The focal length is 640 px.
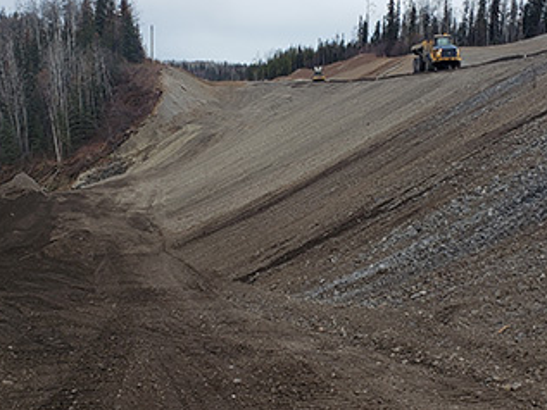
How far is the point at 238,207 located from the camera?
2348 cm

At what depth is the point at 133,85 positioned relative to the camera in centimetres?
6271

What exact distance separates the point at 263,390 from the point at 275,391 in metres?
0.18

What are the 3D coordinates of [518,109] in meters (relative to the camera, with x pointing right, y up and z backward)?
(7.38, 2.88, -18.81)

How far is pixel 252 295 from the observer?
14678mm

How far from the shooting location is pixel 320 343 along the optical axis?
10.1 meters

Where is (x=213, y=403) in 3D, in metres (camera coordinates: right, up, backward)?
(-0.69, -2.28, -7.36)

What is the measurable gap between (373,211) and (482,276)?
5534 millimetres

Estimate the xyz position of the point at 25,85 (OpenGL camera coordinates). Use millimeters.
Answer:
(-24858, 12045, -64529)

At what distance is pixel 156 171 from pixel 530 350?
111 feet

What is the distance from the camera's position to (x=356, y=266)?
14047 mm

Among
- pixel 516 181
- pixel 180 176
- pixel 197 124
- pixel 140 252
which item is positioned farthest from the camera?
pixel 197 124

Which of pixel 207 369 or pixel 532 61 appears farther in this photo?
pixel 532 61

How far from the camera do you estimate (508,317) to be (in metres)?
9.50

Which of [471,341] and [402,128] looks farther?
[402,128]

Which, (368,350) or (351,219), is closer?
(368,350)

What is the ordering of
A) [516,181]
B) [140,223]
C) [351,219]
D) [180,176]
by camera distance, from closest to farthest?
1. [516,181]
2. [351,219]
3. [140,223]
4. [180,176]

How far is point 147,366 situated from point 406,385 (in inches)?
146

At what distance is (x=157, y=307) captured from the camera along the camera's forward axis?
14.2 m

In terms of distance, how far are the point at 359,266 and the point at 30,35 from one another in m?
76.2

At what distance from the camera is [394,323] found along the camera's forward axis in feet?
34.9

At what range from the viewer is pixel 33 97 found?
63981 millimetres

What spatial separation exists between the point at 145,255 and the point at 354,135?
10.8 meters
